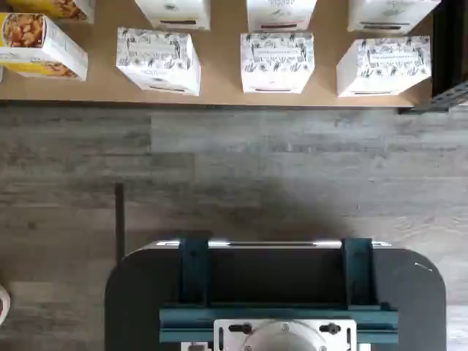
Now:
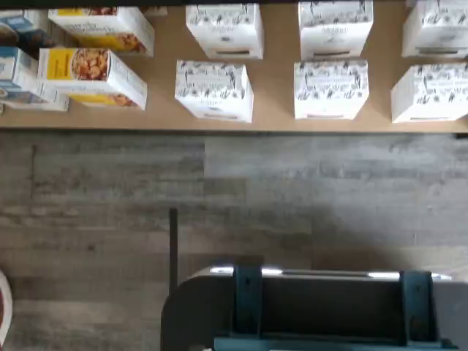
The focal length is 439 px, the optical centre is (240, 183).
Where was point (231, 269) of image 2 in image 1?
[178, 242]
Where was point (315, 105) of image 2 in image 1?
[262, 78]
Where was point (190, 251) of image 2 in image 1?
[137, 227]
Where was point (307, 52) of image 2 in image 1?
[255, 24]
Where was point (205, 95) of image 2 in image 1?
[149, 64]
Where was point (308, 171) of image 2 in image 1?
[257, 145]
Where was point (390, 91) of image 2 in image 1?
[336, 65]
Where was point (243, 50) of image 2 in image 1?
[189, 19]
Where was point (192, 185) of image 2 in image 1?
[139, 160]
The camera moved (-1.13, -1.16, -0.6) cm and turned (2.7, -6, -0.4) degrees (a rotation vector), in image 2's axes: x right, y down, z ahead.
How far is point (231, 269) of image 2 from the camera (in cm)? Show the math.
Same point in image 1: (178, 242)
Lens distortion: small
Corrected for the turn = (178, 242) rotated by (-2.7, 6, 0.4) degrees = (224, 262)
Disparity in x = 224 − 231 = -7 px, too small to triangulate
Depth ≈ 70.3 cm
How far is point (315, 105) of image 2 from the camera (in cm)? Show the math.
Same point in image 1: (262, 78)
Lens distortion: small
Corrected for the turn = (262, 78) rotated by (-2.7, 6, 0.4) degrees = (309, 99)
Disparity in x = 309 − 315 = -6 px, too small to triangulate
Depth ≈ 78.7 cm
